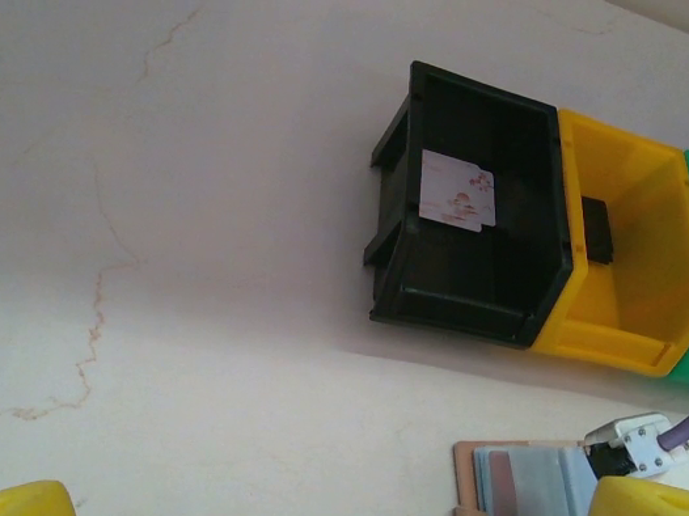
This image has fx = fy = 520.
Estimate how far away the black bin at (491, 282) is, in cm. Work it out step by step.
True span ≈ 18.2 cm
Edge pixels: (450, 330), (495, 87)
Span in pixels = √((495 - 450)² + (330 - 87)²) = 247 px
Depth = focal length × true span / span in pixels = 520 × 18.2 / 247 = 38.3 cm
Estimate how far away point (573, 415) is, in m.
0.385
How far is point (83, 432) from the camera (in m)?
0.292
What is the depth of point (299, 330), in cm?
34.9
